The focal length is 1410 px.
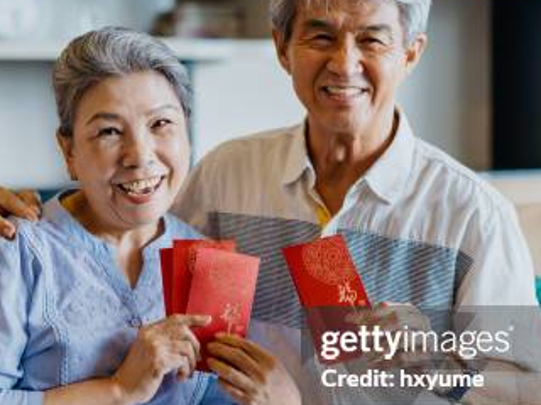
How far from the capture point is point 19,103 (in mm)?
4297

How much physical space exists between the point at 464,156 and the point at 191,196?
2.89m

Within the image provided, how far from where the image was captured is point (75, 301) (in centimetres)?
184

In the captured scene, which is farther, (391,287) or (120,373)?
(391,287)

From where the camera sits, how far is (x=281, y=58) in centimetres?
221

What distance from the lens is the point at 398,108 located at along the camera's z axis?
7.24ft

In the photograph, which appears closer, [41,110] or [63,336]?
[63,336]

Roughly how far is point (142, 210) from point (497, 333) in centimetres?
55

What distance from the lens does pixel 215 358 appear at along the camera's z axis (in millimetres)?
1805

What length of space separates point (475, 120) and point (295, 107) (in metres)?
0.71

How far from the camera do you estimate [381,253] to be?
6.88 ft

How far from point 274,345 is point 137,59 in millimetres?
504

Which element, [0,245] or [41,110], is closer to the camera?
[0,245]

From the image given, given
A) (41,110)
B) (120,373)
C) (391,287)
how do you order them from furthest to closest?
(41,110)
(391,287)
(120,373)

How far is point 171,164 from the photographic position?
74.2 inches

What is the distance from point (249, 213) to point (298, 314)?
0.60 feet

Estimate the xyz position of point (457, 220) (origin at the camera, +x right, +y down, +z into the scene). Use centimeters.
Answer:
(27, 3, 207)

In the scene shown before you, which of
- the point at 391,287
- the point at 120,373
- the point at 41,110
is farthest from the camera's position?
the point at 41,110

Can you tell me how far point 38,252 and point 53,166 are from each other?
2.56m

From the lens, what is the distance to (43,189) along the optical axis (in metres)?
4.19

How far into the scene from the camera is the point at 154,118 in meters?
1.87

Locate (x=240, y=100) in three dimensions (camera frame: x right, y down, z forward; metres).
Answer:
(-0.10, -0.34, 4.68)

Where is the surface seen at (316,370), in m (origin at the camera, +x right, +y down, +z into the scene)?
(0.07, 0.25, 2.06)
